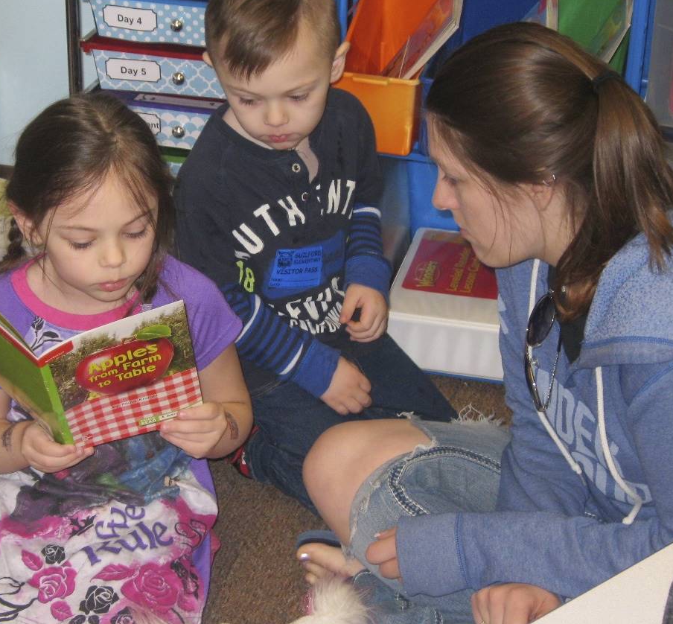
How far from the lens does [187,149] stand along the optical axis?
1.90 metres

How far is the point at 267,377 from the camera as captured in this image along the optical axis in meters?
1.53

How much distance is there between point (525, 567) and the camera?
106 cm

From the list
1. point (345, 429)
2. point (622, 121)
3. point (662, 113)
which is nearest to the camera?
point (622, 121)

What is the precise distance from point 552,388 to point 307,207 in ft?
1.61

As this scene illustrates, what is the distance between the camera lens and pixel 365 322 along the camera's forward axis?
1.56m

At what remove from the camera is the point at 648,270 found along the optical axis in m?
0.94

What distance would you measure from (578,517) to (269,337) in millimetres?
535

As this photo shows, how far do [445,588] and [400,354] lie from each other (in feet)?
1.96

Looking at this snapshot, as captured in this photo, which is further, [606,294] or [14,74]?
[14,74]

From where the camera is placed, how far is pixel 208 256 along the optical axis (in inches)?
57.9

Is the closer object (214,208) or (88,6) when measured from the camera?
(214,208)

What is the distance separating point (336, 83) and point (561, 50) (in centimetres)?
72

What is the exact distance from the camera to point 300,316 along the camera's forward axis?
1559mm

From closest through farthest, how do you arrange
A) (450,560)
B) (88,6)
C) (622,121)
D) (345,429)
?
1. (622,121)
2. (450,560)
3. (345,429)
4. (88,6)

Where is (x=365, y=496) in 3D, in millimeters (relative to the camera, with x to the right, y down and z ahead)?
(32, 202, 1278)

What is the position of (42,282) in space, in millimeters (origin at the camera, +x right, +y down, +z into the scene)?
(-314, -32, 1237)

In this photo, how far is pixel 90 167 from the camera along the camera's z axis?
1.14m

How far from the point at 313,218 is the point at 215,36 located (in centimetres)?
28

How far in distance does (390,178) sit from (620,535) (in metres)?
1.01

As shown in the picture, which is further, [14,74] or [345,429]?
[14,74]

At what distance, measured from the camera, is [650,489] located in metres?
1.05

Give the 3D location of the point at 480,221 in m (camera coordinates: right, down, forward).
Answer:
(0.13, -0.08, 1.06)
